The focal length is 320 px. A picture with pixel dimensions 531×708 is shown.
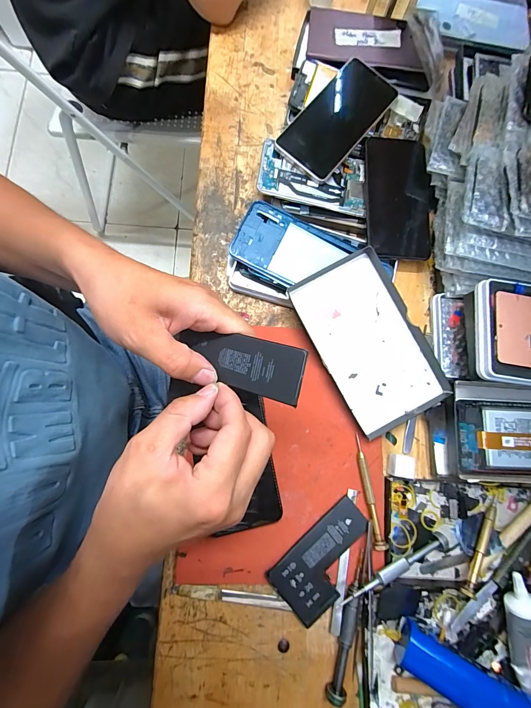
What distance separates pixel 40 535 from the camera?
0.920 ft

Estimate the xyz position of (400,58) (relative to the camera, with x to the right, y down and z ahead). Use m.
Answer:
(0.169, -0.369, 0.406)

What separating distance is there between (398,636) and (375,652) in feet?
0.09

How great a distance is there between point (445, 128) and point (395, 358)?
264 millimetres

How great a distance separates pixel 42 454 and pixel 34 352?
3.52 inches

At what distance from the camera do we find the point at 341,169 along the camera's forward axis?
1.290ft

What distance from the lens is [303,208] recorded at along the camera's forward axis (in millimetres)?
392

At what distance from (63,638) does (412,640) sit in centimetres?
27.9

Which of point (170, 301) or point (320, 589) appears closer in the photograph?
point (170, 301)

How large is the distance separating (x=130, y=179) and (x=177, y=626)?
1.28m

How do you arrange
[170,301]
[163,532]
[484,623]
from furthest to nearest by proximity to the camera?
[484,623] → [170,301] → [163,532]

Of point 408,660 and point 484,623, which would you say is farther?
point 484,623

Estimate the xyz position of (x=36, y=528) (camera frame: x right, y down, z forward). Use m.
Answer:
(-0.194, 0.148, 0.275)

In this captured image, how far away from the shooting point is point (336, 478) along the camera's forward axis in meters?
0.33

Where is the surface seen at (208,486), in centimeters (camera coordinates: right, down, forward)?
(-3.3, 7.5, 18.5)

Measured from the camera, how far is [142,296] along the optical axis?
22.3 cm

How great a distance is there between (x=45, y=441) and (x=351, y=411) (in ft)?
0.95

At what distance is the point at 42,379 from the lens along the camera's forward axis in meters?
0.28

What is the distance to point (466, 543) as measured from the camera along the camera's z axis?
32.6cm

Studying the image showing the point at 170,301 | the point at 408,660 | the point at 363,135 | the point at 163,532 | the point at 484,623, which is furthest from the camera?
the point at 363,135

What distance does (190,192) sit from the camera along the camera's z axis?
3.999 ft

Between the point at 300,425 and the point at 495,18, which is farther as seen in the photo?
the point at 495,18

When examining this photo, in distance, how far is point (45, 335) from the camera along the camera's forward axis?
303 mm
